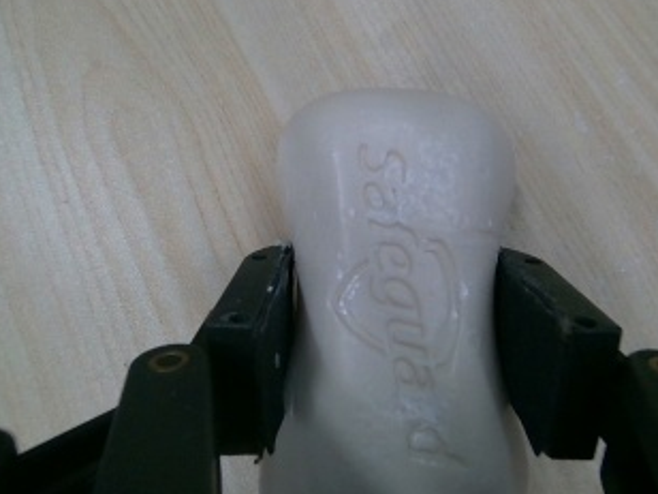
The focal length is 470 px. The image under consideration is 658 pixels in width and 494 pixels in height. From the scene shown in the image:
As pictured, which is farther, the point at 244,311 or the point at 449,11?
the point at 449,11

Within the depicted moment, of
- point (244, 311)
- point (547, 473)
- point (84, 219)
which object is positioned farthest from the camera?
point (84, 219)

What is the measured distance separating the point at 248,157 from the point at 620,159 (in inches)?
3.94

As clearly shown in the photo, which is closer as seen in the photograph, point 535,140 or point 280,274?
point 280,274

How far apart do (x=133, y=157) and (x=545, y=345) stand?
105 mm

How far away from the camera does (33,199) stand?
119mm

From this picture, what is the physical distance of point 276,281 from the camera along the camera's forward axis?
0.260 ft

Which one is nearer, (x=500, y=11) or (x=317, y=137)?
(x=317, y=137)

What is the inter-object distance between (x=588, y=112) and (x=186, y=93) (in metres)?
0.109

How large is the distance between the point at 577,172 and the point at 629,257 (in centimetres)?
2.6

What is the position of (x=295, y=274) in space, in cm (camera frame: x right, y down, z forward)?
(-0.6, 0.5, 8.8)

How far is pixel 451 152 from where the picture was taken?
0.075 meters

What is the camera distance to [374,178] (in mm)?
74

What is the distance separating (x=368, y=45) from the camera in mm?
127

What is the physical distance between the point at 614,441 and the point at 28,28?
16.1 cm

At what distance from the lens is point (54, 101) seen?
123 millimetres

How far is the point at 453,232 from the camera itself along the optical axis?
0.241 feet

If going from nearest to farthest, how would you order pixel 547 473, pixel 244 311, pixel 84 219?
pixel 244 311
pixel 547 473
pixel 84 219

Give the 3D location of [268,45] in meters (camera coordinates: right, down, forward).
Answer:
(-0.016, -0.055, 0.127)

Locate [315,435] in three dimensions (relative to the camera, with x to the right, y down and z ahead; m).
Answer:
(-0.002, 0.029, 0.071)

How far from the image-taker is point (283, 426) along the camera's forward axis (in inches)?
3.07

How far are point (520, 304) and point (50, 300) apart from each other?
0.107 meters

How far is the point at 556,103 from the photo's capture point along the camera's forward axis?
0.125 metres
